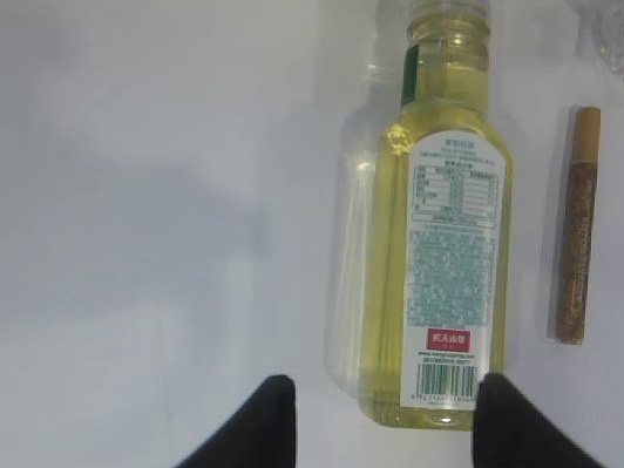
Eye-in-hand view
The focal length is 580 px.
Operator: Relative to my fingertips, how far to the side is the bottle near (443, 234)? Use a full sentence.
Robot: The side offset from the fingertips to the bottle near (443, 234) works out to 2.5 cm to the right.
Operator: distance camera the bottle near (443, 234)
Use a full sentence.
Robot: From the lens, the bottle near (443, 234) is about 24.0 cm away.
